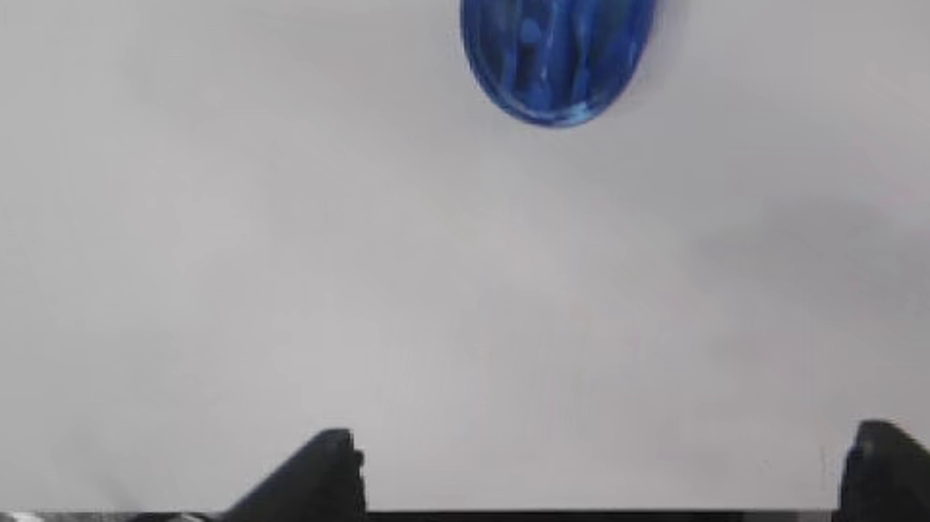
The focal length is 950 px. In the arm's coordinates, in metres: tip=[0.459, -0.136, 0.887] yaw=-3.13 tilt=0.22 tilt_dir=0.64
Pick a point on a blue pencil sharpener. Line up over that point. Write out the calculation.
Blue pencil sharpener: pixel (561, 4)
Going straight down, the gripper lands at: (673, 127)
Error right in the picture ≈ -0.021 m
Error up in the picture ≈ 0.030 m
Picture right, in the arm's axes = (cos(yaw), sin(yaw)) = (cos(-3.13), sin(-3.13)) = (-1.000, -0.012)
Picture up, in the arm's axes = (-sin(yaw), cos(yaw)) = (0.012, -1.000)
Move = error right × picture right + error up × picture up = -0.021 × (-1.000, -0.012) + 0.030 × (0.012, -1.000) = (0.021, -0.030) m
Goal = tip + move = (0.459, -0.136) + (0.021, -0.030) = (0.480, -0.166) m
Length of the move = √(0.021² + (-0.030)²) = 0.037 m
Already lined up (within 0.02 m)? 0.037 ≥ 0.02, so no
